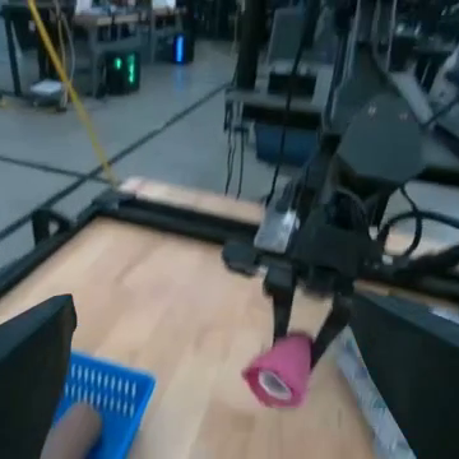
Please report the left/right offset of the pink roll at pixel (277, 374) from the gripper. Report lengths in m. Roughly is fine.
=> Right: 0.06m.
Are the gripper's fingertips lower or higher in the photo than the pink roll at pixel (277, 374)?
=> Higher.
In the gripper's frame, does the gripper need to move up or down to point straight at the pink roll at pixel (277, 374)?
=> Down.
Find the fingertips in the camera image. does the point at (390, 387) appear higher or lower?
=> Lower.
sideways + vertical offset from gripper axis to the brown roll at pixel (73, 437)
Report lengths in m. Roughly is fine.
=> Left: 0.10m, then down: 0.22m.
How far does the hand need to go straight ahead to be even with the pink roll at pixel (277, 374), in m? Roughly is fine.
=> About 0.15m.
